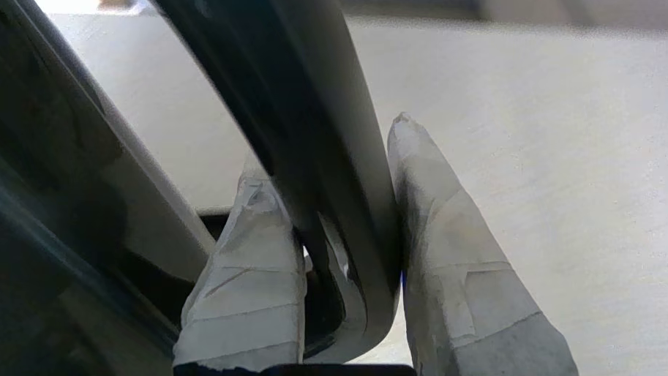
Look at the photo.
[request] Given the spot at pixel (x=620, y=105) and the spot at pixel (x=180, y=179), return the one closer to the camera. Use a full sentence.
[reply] The spot at pixel (x=620, y=105) and the spot at pixel (x=180, y=179) differ in depth, and the closer of them is the spot at pixel (x=180, y=179).
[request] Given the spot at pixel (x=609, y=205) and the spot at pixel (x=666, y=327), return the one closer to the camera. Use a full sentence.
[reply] The spot at pixel (x=609, y=205) and the spot at pixel (x=666, y=327) differ in depth, and the closer of them is the spot at pixel (x=666, y=327).
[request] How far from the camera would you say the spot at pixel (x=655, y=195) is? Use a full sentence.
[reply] The z-distance from the camera to the spot at pixel (x=655, y=195) is 0.418 meters.
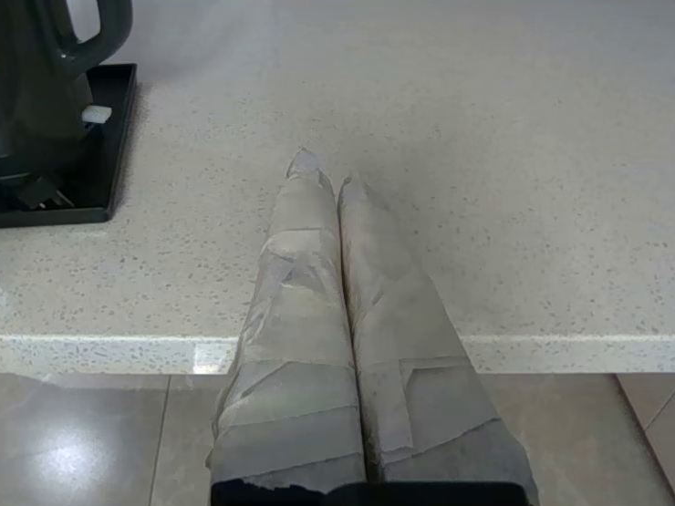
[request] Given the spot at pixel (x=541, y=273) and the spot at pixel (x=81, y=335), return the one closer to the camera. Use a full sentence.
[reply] The spot at pixel (x=541, y=273) and the spot at pixel (x=81, y=335) differ in depth, and the closer of them is the spot at pixel (x=81, y=335).
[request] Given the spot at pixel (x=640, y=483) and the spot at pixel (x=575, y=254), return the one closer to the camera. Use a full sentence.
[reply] The spot at pixel (x=640, y=483) and the spot at pixel (x=575, y=254) differ in depth, and the closer of them is the spot at pixel (x=575, y=254).
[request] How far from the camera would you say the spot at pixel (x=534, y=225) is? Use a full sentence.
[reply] The z-distance from the camera to the spot at pixel (x=534, y=225) is 0.450 meters.
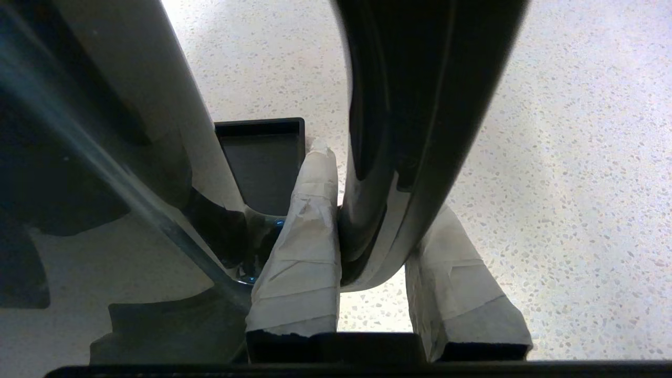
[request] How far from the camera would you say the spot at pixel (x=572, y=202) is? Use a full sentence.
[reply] The z-distance from the camera to the spot at pixel (x=572, y=202) is 0.309 meters.
